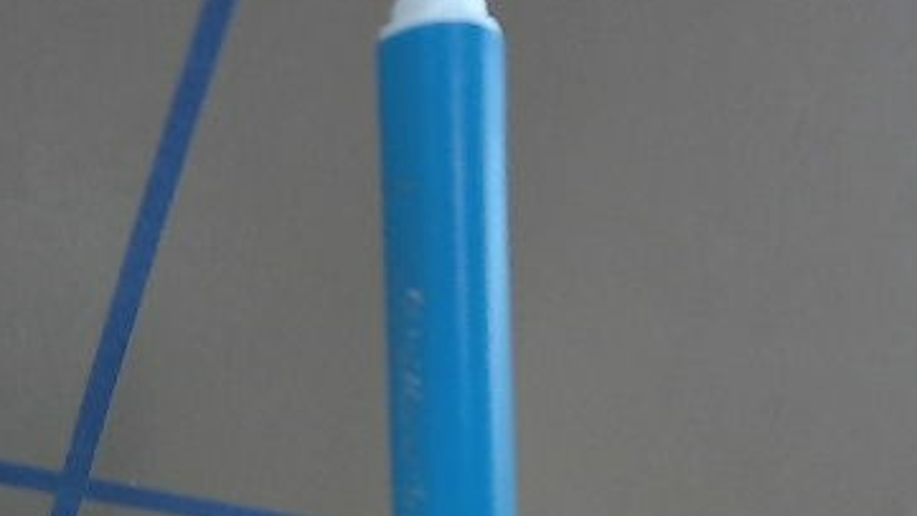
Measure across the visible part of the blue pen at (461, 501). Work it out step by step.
True size ≈ 1.4 cm
Opposite edges: (396, 504), (515, 500)
Size in the image = √((515 - 396)² + (504 - 500)²) = 119 px
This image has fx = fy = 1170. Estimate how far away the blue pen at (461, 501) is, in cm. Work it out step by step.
Depth = focal length × true size / size in the image = 1170 × 1.4 / 119 = 13.8 cm
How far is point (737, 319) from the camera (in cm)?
46.6
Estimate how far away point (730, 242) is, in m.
0.451
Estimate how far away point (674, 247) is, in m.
0.448
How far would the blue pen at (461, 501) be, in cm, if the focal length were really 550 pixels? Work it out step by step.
Depth = focal length × true size / size in the image = 550 × 1.4 / 119 = 6.5 cm
